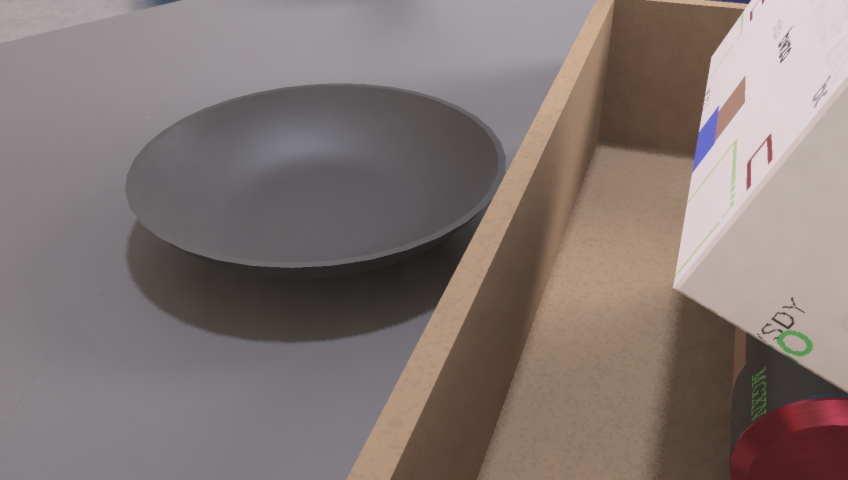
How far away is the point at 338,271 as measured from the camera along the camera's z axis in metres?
0.285

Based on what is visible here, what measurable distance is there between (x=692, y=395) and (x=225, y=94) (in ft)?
1.039

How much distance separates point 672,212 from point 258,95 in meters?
0.201

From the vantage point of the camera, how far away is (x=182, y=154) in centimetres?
36.5

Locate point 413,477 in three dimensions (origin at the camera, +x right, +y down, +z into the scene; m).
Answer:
(-0.002, 0.047, 0.161)

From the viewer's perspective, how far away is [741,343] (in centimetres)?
23.3

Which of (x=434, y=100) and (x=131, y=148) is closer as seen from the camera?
(x=434, y=100)

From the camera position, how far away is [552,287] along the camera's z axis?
309 millimetres

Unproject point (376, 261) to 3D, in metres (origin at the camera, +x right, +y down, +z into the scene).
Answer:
(-0.017, 0.007, 0.284)

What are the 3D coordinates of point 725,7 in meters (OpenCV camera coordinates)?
(0.131, -0.101, 0.354)

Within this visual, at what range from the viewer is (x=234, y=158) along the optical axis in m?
0.380

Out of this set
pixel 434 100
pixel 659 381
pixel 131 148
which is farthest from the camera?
pixel 131 148

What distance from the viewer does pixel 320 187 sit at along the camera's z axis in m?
0.371

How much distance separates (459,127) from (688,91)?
10.8 centimetres

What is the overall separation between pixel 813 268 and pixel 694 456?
0.111m

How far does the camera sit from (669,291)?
1.003ft

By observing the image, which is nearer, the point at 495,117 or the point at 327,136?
the point at 327,136

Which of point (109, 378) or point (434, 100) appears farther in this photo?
point (434, 100)

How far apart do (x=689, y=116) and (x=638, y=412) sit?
182 millimetres

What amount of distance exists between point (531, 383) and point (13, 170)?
28.0cm

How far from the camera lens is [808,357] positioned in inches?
6.07

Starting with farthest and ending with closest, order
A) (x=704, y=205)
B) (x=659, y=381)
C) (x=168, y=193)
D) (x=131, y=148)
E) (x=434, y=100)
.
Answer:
(x=131, y=148), (x=434, y=100), (x=168, y=193), (x=659, y=381), (x=704, y=205)

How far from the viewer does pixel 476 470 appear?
0.759 ft
